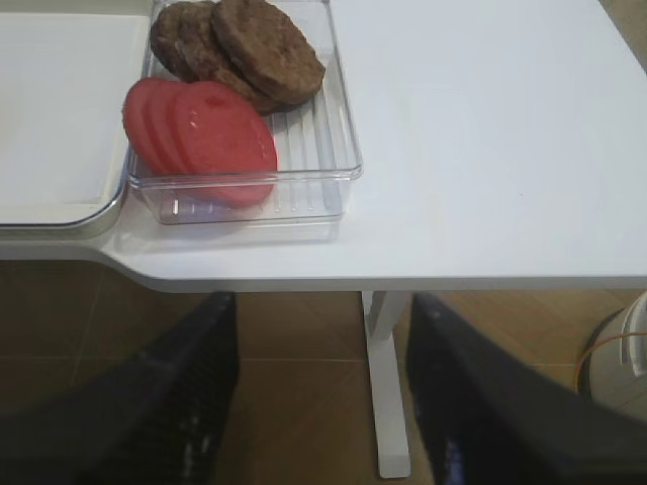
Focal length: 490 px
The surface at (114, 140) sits 0.350 m from the camera.
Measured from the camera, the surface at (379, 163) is 0.362 m away.
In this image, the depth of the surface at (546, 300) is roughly 1.226 m.
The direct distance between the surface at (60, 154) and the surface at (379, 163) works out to 0.222 m.
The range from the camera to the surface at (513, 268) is 0.317 m.
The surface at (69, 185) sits 0.324 m from the camera.
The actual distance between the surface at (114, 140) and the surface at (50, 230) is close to 0.093 m.
